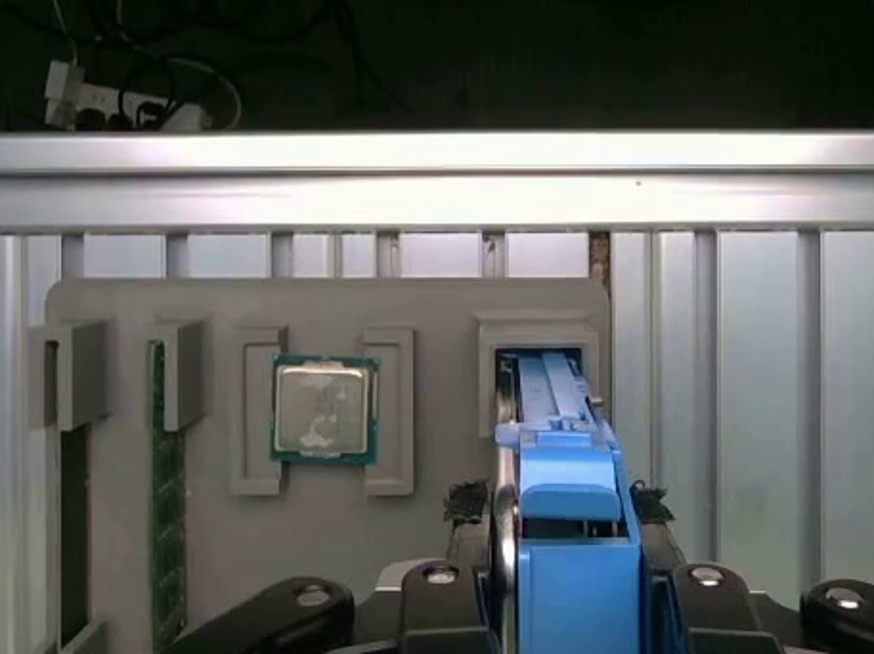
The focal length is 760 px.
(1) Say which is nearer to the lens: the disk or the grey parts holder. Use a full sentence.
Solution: From the camera's viewpoint, the closer of the disk and the grey parts holder is the disk.
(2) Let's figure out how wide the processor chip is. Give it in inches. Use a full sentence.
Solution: The physical width of the processor chip comes out to 1.4 in.
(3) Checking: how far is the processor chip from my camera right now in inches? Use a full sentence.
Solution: Seen from the camera, the processor chip lies at a depth of 10.3 in.
